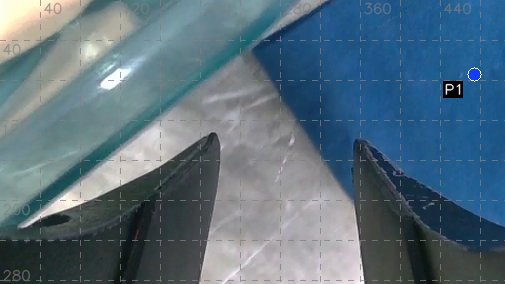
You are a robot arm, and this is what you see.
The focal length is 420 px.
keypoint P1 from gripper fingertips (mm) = 92
